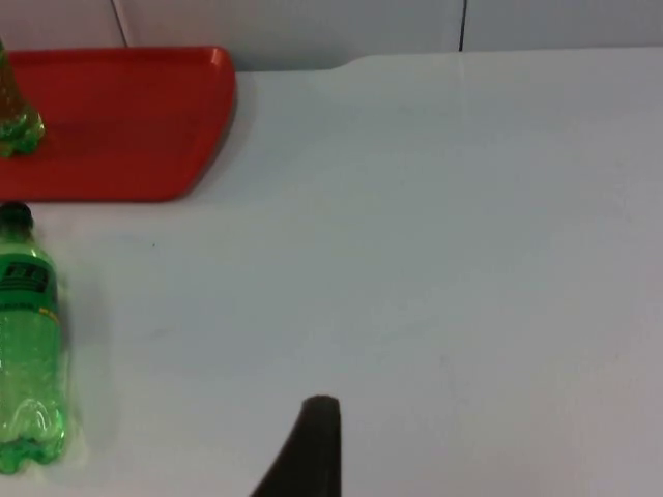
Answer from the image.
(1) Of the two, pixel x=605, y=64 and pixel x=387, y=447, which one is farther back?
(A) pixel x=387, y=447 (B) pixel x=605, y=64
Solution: (B) pixel x=605, y=64
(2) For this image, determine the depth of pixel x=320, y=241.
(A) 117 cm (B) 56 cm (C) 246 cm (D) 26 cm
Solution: (B) 56 cm
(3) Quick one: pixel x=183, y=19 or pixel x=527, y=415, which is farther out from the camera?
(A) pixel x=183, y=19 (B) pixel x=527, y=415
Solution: (A) pixel x=183, y=19
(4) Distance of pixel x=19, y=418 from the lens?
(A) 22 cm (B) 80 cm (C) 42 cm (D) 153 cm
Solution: (C) 42 cm
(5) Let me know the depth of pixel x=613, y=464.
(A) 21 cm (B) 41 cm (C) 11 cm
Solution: (B) 41 cm
